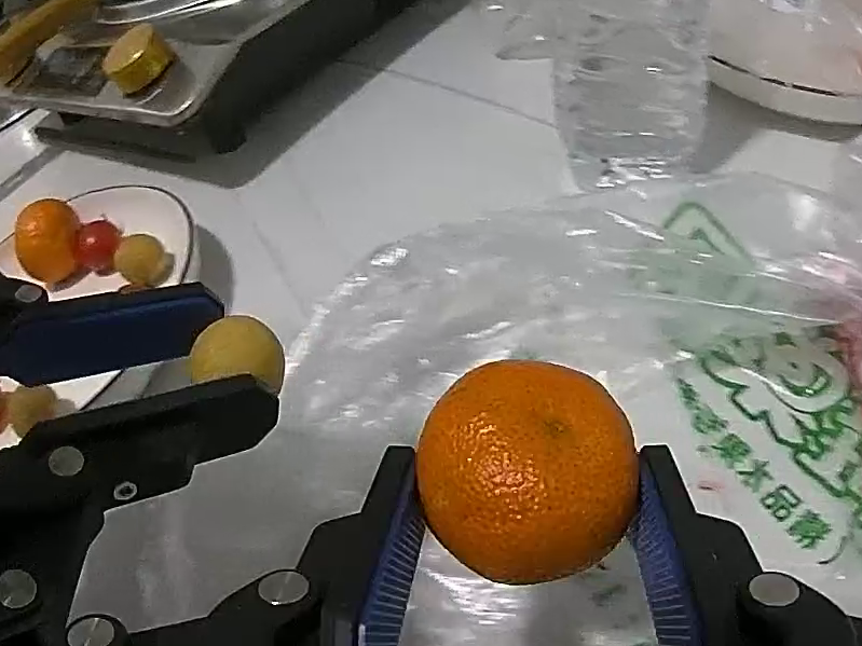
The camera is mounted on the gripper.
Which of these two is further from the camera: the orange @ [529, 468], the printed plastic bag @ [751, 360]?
printed plastic bag

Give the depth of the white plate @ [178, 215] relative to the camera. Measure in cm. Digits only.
28.7

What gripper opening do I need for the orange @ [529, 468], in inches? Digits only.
1.5

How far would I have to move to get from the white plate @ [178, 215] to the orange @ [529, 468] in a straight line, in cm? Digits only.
25.8

